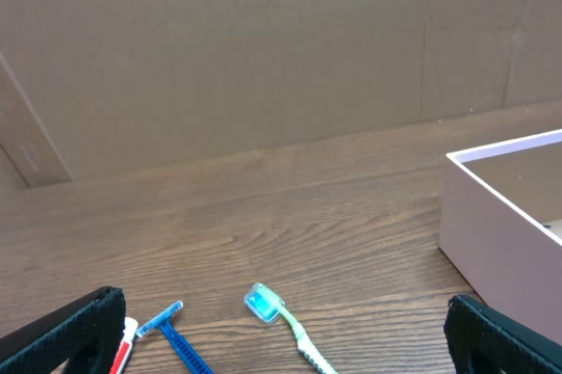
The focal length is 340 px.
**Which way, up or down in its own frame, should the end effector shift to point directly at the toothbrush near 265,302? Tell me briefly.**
Move down.

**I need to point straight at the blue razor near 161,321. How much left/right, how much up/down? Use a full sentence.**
The lateral and vertical move bringing the gripper in line with the blue razor near 161,321 is 4.2 in left and 6.4 in down.

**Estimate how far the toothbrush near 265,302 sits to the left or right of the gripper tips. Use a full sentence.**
The lateral offset of the toothbrush near 265,302 from the gripper fingertips is 0.6 in left.

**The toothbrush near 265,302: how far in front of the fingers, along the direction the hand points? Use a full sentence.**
Ignoring sideways offset, the toothbrush near 265,302 is ahead of the fingertips along the gripper's axis by 5.9 in.

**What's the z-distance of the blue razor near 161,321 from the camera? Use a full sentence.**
Along the camera's viewing axis, the blue razor near 161,321 is 11.6 in out.

